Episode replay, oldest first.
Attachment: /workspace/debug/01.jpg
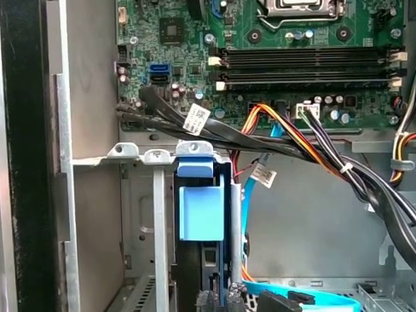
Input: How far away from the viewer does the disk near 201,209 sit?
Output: 16.1 cm.
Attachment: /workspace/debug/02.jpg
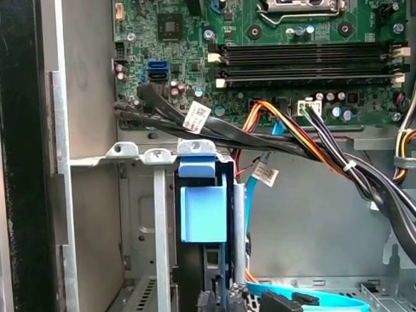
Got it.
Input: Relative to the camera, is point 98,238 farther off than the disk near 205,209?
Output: Yes.
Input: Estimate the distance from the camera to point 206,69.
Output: 29.1 cm.
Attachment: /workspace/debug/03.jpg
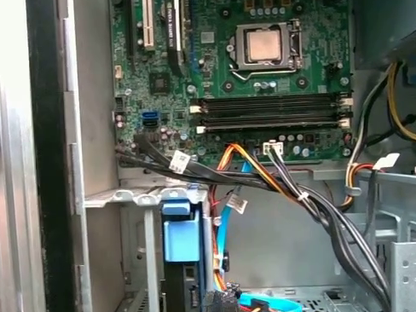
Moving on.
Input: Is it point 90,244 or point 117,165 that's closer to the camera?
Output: Point 90,244.
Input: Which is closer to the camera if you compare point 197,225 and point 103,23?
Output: Point 197,225.
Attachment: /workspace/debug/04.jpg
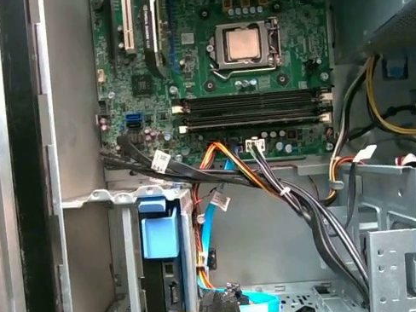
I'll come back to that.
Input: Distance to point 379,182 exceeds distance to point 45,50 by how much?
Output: 5.1 cm.
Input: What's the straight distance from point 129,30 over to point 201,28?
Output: 7.4 cm.
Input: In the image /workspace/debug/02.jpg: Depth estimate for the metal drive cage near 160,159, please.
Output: 15.3 cm.
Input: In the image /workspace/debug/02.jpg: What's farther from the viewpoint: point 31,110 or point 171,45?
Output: Point 171,45.
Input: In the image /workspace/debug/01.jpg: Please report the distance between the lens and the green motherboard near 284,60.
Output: 28.7 cm.
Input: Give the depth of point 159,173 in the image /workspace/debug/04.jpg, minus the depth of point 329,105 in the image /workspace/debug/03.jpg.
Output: -4.7 cm.
